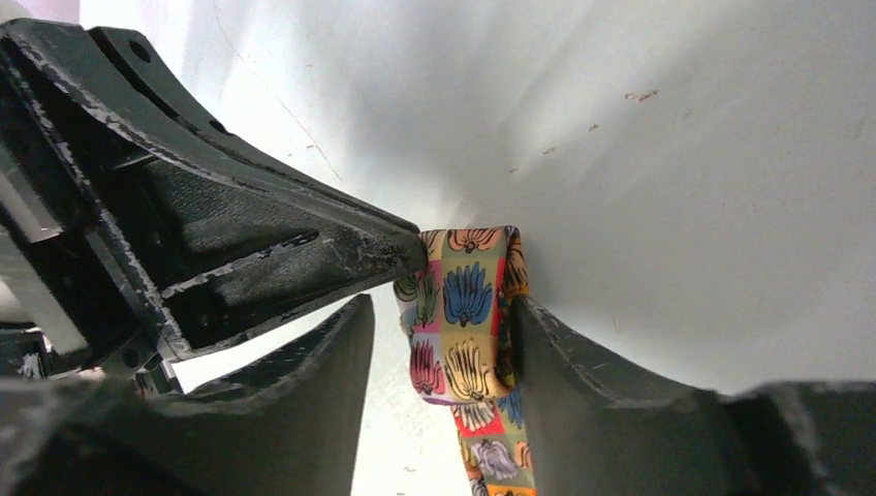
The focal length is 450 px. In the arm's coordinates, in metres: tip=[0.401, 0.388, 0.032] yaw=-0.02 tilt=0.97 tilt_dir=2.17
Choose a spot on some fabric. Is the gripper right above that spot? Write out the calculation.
Fabric: at (455, 297)
Going straight down, the gripper lands at: (439, 302)
Error right in the picture: about 0.011 m
Error up in the picture: about 0.005 m
Picture right, in the arm's axes = (cos(yaw), sin(yaw)) = (cos(-0.02), sin(-0.02)) = (1.000, -0.020)
Picture up, in the arm's axes = (-sin(yaw), cos(yaw)) = (0.020, 1.000)
Move = error right * picture right + error up * picture up = 0.011 * (1.000, -0.020) + 0.005 * (0.020, 1.000) = (0.011, 0.005) m
Target = tip + move = (0.401, 0.388) + (0.011, 0.005) = (0.412, 0.393) m
Length of the move = sqrt(0.011^2 + 0.005^2) = 0.012 m
Lined up (within 0.02 m)? 0.012 < 0.02, so yes
